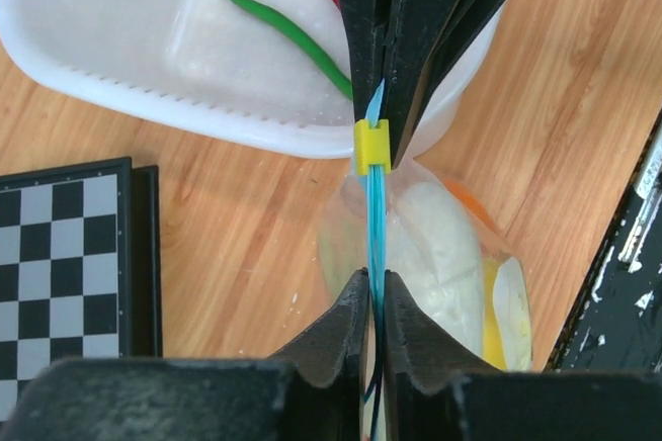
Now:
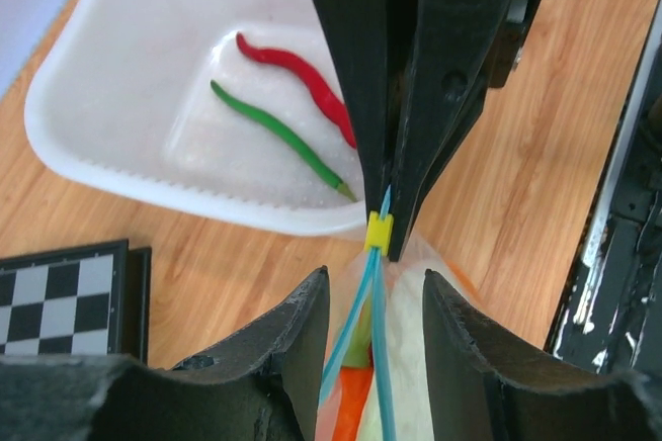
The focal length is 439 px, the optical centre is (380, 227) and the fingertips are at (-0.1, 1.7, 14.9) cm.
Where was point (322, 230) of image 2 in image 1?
[340, 151]
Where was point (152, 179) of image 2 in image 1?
[156, 92]
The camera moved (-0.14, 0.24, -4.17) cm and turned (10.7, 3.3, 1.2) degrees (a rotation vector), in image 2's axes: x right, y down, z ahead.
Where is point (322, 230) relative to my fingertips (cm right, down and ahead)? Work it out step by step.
Same point in image 1: (340, 151)
Lens distortion: small
With the camera's turn undone = (340, 151) rotated by (-10.7, -3.3, -1.2) degrees = (314, 235)
Parallax in x = 314 - 322 = -8 px, too small to triangulate
Depth by eye: about 28.0 cm
Right of the camera = (x - centre x) * depth / focal length = (322 - 380) * 28.0 / 439 = -3.7 cm
Down from the camera = (y - centre y) * depth / focal length = (230 - 227) * 28.0 / 439 = 0.2 cm
Offset = (right, down, depth) - fingertips = (-3.7, 0.2, 28.0) - (-0.1, 1.7, 14.9) = (-3.6, -1.5, 13.1) cm
Between the fingers? no
